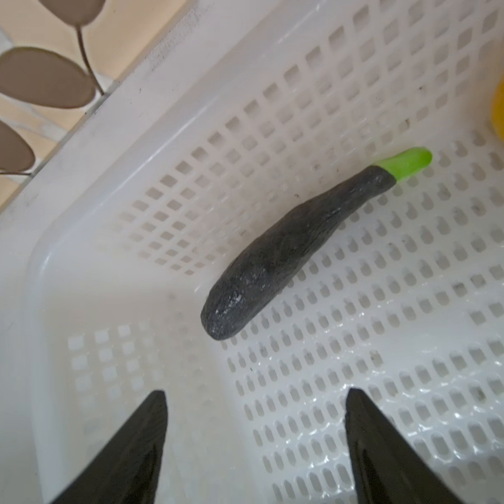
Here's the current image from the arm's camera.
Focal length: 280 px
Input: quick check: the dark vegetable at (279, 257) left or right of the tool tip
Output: Right.
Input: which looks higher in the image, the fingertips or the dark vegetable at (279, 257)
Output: The dark vegetable at (279, 257).
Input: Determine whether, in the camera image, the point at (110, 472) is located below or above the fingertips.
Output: Below.
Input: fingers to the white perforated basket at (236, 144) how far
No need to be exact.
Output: 4 inches.
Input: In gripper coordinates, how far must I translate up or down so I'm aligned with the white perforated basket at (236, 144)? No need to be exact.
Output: 3 inches up.
